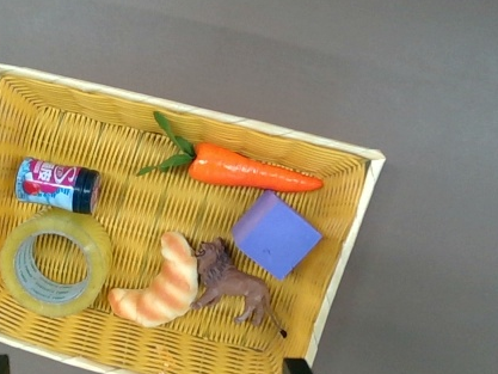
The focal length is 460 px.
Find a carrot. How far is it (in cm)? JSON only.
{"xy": [214, 165], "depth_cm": 47.1}
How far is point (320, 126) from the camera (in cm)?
49.3
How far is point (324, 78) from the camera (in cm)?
48.4
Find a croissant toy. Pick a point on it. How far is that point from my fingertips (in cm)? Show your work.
Where the fingertips would meet: pixel (150, 368), depth ≈ 16.4 cm
Croissant toy: pixel (155, 305), depth ≈ 50.0 cm
Ahead = object depth - fingertip depth = 50.0 - 16.4 = 33.6 cm
Right of the fingertips ≈ -1.6 cm
Down from the fingertips ≈ 5.4 cm
Straight-line distance = sqrt(ahead^2 + right^2 + down^2) = sqrt(33.6^2 + (-1.6)^2 + 5.4^2) = 34.1 cm
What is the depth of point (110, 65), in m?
0.493
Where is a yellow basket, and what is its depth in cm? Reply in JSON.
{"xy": [43, 115], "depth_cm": 50.0}
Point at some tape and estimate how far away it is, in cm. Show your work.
Pixel: (49, 299)
Edges: (0, 252), (108, 274)
Size in pixels = sqrt((108 - 0)^2 + (274 - 252)^2) = 110 px
Real size ≈ 11.6 cm
Depth = focal length * real size / size in pixels = 460 * 11.6 / 110 = 48.5 cm
